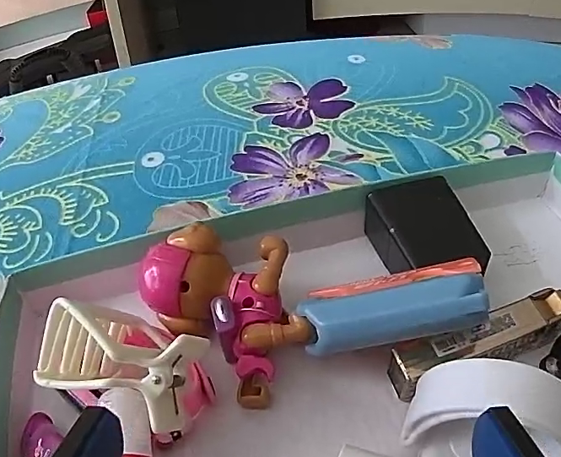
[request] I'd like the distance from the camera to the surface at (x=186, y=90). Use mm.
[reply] It's roughly 370 mm from the lens.
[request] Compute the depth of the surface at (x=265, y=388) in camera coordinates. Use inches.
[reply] About 7.4 in from the camera.
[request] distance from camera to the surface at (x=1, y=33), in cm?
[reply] It's about 141.3 cm away.
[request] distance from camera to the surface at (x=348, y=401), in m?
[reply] Approximately 0.191 m.
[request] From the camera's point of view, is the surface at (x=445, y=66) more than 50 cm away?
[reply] no
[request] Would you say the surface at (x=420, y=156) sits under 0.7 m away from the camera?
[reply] yes
